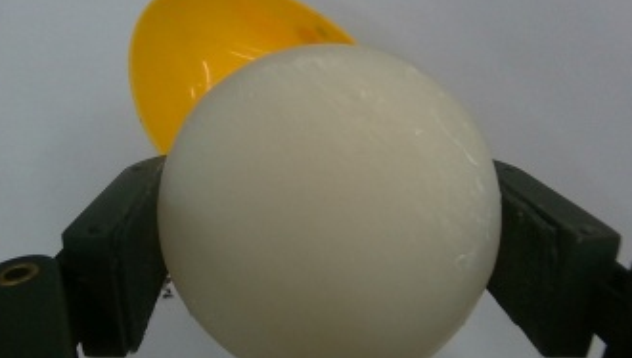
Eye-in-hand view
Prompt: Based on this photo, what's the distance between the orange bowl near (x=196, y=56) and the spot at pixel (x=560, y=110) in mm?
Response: 156 millimetres

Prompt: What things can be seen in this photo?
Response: There is a white ball, a shiny yellow bowl-like object, two dark gripper fingers and a pale surface.

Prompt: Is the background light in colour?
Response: Yes, the background is a pale grey.

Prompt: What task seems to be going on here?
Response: The gripper seems to be picking up or moving a white ball.

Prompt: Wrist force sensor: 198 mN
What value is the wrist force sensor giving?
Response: 198 mN

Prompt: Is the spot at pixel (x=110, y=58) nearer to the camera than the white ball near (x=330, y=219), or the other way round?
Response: the white ball near (x=330, y=219)

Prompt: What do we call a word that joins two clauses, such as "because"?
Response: It is called a conjunction.

